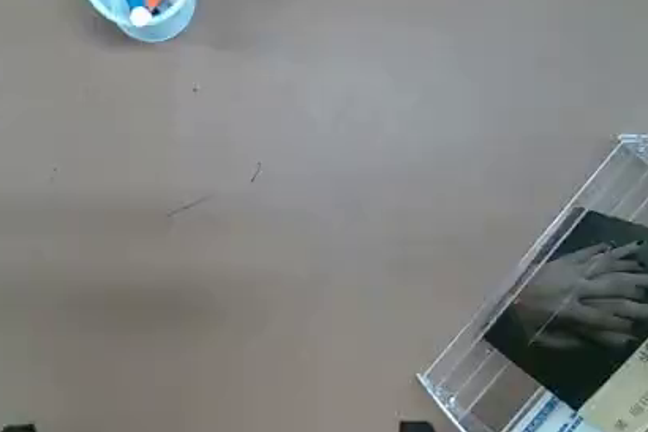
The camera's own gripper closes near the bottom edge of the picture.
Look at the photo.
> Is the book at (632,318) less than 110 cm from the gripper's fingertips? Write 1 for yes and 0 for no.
1
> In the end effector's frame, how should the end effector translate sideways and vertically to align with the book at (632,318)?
right 30.2 cm, down 6.7 cm
